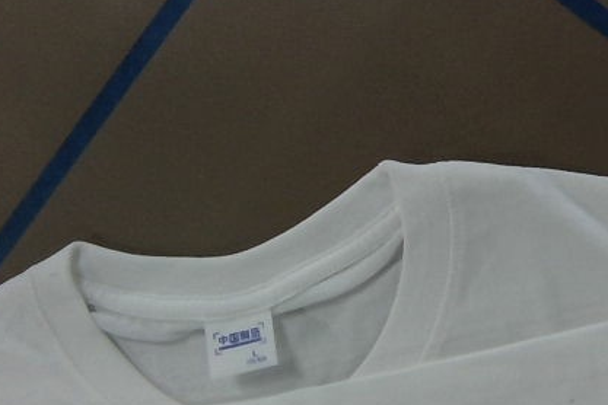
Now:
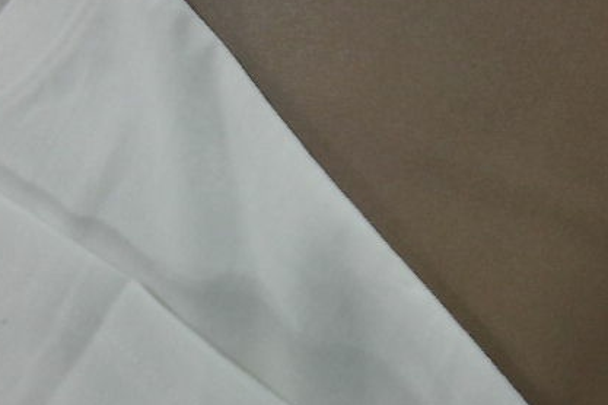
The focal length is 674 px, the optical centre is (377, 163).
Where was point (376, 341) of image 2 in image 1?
out of view
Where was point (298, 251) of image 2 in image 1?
out of view
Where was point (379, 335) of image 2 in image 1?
out of view
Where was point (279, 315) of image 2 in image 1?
out of view
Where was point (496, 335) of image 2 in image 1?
out of view
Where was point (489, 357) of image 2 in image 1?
out of view
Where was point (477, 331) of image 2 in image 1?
out of view
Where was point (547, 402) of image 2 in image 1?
out of view
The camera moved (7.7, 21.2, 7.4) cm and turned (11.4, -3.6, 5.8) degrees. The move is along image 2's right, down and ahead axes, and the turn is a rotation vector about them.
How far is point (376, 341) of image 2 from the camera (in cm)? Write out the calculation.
In image 1: out of view, so can't triangulate
Depth ≈ 17.0 cm
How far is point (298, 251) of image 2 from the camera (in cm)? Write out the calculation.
In image 1: out of view, so can't triangulate
Depth ≈ 17.8 cm
